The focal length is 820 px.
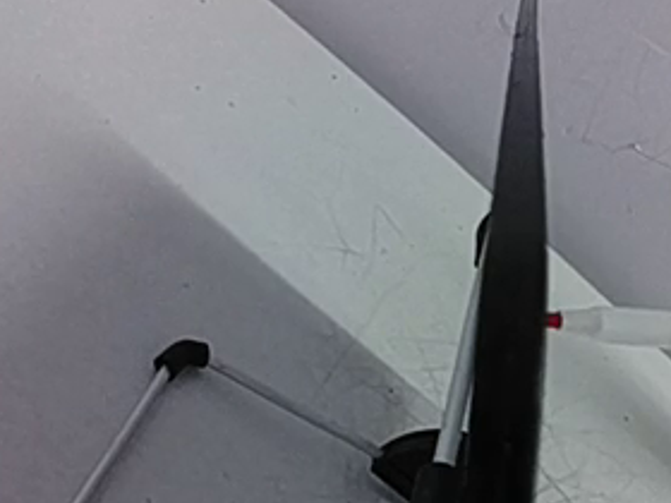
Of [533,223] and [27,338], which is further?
[27,338]

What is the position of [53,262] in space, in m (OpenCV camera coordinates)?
(-0.123, 0.003, 0.342)

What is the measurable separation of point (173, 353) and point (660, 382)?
1.446ft

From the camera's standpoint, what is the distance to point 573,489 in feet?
1.429

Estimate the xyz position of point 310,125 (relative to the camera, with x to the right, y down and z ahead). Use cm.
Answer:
(-1.9, -9.1, 58.9)

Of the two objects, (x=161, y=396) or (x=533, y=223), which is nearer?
(x=533, y=223)

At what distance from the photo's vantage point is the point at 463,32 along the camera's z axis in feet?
2.268

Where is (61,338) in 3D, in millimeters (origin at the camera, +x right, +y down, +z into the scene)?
(-111, 33, 314)

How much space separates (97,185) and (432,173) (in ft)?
1.068

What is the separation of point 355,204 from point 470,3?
25.7 cm

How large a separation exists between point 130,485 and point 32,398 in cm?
4.8

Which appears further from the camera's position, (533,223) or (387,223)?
(387,223)

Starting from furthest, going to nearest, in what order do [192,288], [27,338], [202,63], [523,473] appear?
[202,63] > [192,288] > [27,338] > [523,473]

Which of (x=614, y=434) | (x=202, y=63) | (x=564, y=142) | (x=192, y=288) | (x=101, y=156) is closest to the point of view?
(x=192, y=288)

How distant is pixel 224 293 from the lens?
0.394 m

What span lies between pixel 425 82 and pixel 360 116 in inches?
3.73

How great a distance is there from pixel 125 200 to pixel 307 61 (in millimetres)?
313

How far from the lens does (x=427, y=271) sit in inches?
20.75

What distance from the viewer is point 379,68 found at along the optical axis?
73.1 centimetres

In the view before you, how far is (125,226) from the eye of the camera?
0.388 metres

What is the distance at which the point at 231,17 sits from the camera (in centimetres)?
65.3

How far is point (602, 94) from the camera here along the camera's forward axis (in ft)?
2.144

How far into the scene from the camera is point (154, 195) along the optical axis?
0.420 meters
